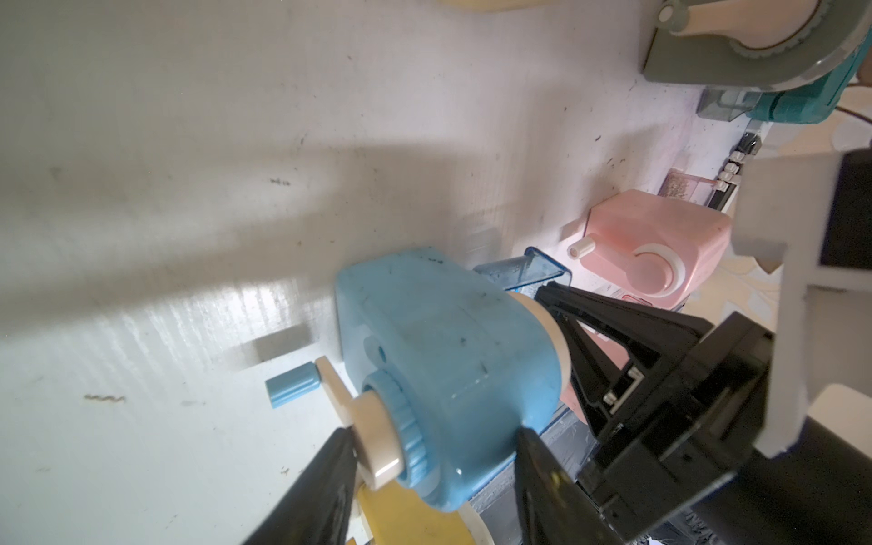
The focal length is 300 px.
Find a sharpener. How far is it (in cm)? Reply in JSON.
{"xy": [448, 358], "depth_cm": 9.1}
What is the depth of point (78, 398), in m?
0.094
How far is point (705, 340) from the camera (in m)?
0.133
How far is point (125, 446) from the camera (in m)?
0.108
